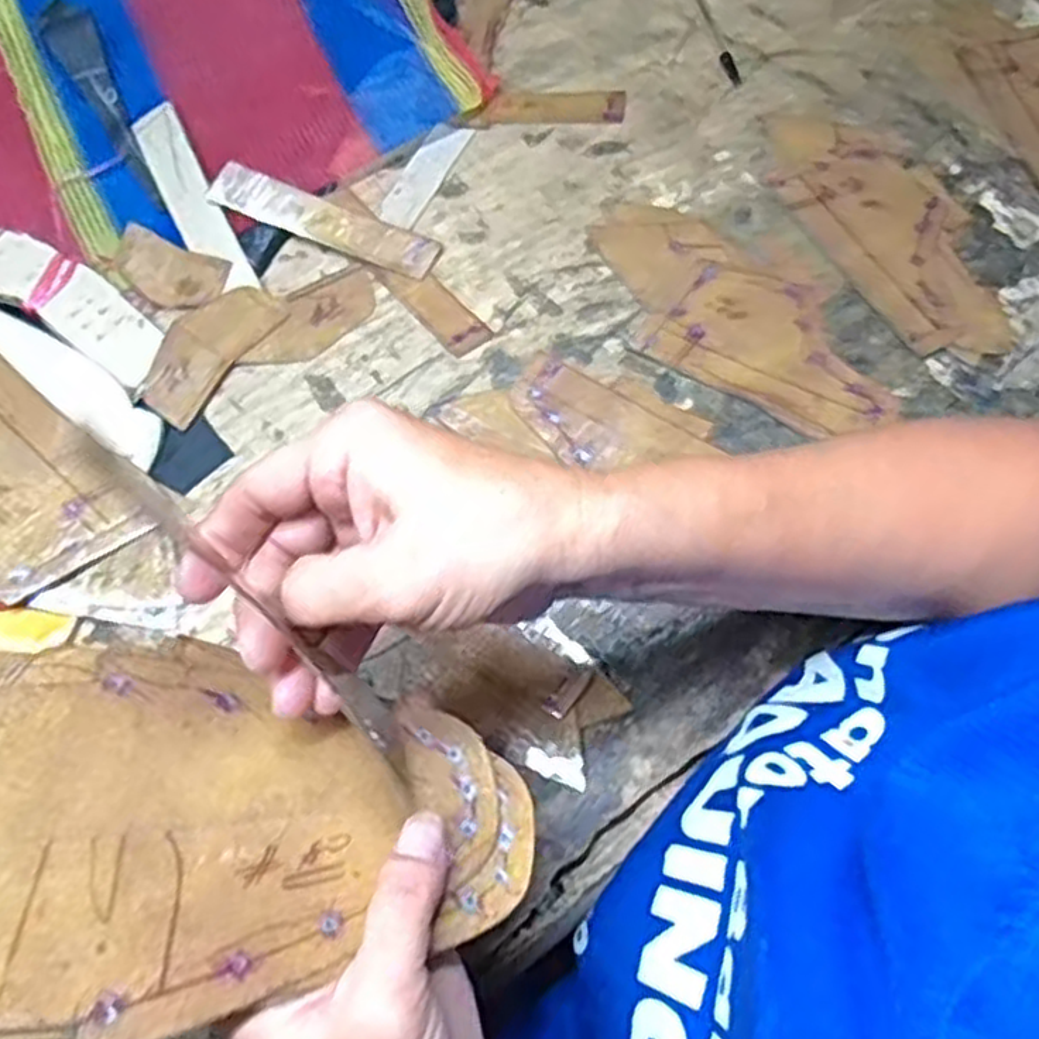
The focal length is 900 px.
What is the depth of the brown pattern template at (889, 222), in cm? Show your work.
Edge pixels: (792, 116), (996, 356)
Actual size ≈ 17.9 cm
Size in pixels = √((996 - 792)² + (356 - 116)²) = 315 px
Distance = focal length × actual size / size in pixels = 900 × 17.9 / 315 = 51.1 cm
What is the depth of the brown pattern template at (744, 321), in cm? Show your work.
Edge pixels: (595, 227), (892, 421)
Actual size ≈ 19.0 cm
Size in pixels = √((892 - 595)² + (421 - 227)²) = 355 px
Distance = focal length × actual size / size in pixels = 900 × 19.0 / 355 = 48.2 cm
